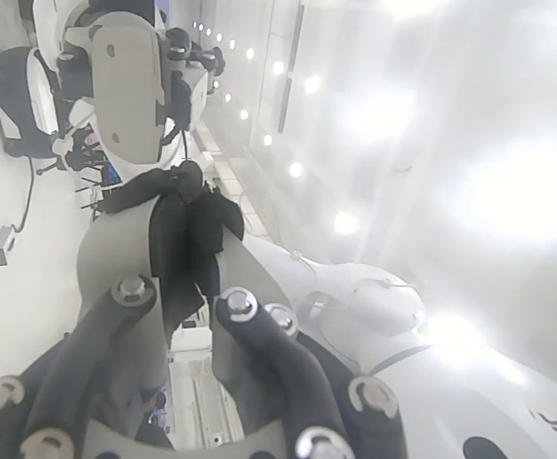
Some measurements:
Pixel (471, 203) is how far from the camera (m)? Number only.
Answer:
4.337
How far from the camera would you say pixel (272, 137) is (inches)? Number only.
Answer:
250.5
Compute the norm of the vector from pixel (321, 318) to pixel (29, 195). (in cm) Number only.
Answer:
284.8
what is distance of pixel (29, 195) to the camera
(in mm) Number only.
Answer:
2522
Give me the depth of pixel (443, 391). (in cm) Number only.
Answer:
34.5
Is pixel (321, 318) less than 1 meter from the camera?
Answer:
Yes
